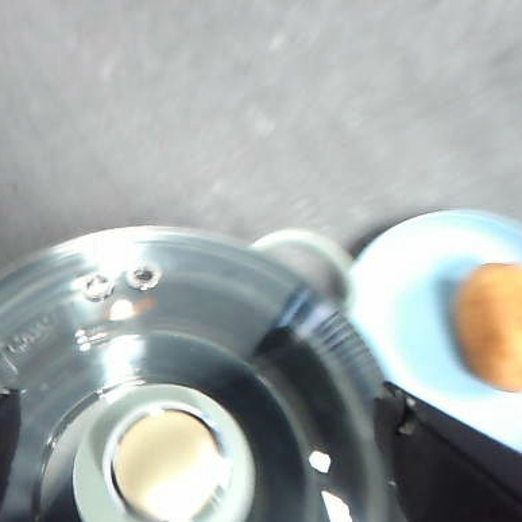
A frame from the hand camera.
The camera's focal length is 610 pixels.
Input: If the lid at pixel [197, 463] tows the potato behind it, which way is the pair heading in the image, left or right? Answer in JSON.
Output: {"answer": "left"}
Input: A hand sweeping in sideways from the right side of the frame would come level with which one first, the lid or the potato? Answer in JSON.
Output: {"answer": "the potato"}
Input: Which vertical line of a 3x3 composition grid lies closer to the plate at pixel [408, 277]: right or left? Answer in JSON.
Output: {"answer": "right"}
